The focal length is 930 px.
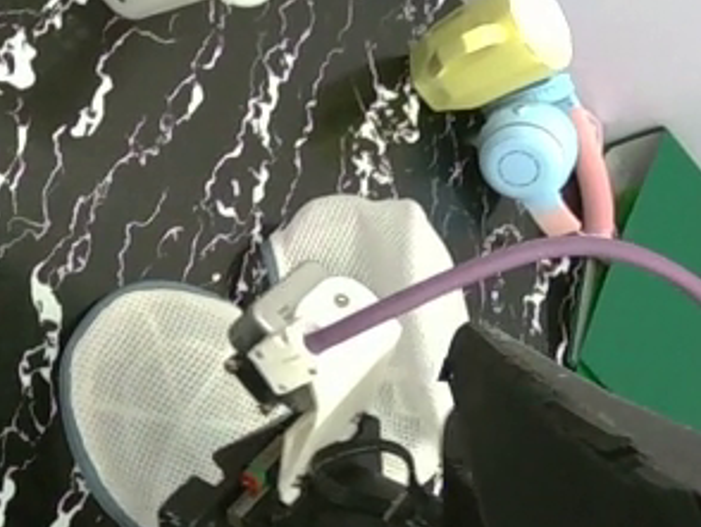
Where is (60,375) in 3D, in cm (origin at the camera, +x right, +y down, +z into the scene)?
(-14.7, 5.7, 45.9)

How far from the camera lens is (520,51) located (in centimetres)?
72.0

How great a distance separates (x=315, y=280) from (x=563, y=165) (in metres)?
0.50

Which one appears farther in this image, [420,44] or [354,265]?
[420,44]

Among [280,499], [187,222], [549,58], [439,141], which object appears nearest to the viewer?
[280,499]

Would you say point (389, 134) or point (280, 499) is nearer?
point (280, 499)

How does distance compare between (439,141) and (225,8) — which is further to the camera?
(439,141)

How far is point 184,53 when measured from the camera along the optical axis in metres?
0.61

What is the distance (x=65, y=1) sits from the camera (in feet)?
1.78

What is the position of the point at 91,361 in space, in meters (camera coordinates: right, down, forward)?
(-0.133, 0.050, 0.467)

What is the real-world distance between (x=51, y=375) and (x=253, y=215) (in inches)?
7.54

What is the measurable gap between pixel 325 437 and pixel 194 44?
352 millimetres

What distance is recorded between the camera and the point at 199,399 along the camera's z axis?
52.3 cm

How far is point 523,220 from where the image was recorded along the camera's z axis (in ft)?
2.81

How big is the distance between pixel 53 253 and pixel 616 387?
54.7 cm

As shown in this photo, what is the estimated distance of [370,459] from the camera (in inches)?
15.08

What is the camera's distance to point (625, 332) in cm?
87.4

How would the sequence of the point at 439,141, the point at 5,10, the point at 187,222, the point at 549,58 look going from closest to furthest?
1. the point at 5,10
2. the point at 187,222
3. the point at 549,58
4. the point at 439,141

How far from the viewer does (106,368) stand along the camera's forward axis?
47.3 centimetres

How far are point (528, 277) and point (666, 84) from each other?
25.8 cm

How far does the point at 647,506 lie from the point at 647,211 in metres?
0.87

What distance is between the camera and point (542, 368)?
0.12m

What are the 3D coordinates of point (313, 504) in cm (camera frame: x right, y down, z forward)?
(-1.5, 9.1, 35.7)
